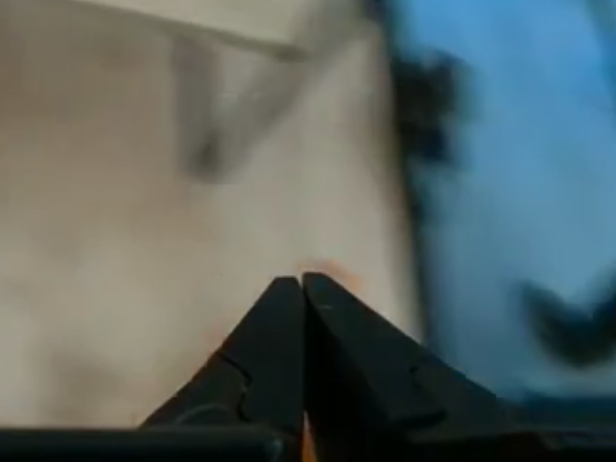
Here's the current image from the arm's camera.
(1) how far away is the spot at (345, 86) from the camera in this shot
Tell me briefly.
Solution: About 0.490 meters.
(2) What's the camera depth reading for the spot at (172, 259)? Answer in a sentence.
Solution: Its depth is about 0.362 meters.
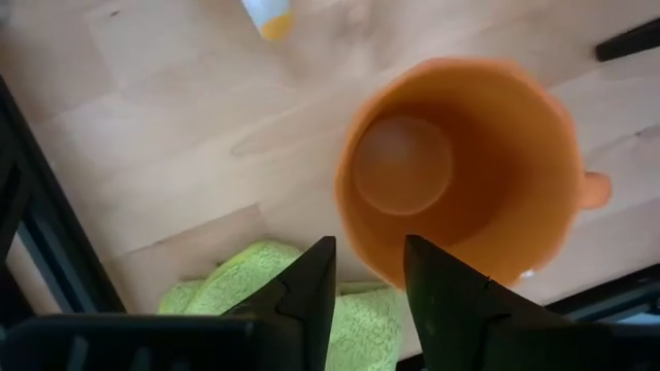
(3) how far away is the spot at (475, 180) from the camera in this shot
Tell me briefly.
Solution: About 0.180 meters.
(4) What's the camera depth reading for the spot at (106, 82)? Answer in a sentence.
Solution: Its depth is about 0.190 meters.
